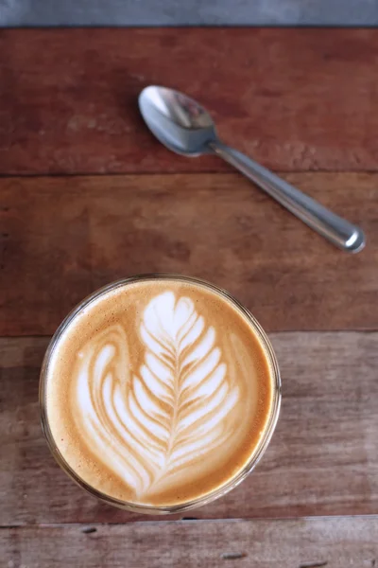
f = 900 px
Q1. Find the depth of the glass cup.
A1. Roughly 12.4 inches

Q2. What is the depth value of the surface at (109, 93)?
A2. Roughly 14.2 inches

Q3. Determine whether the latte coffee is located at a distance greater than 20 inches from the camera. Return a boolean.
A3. False

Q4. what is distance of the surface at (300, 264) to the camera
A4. Roughly 13.8 inches

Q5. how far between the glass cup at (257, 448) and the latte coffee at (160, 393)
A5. Roughly 1.5 inches

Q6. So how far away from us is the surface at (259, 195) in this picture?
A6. Roughly 13.9 inches

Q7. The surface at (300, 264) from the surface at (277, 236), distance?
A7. Roughly 0.6 inches

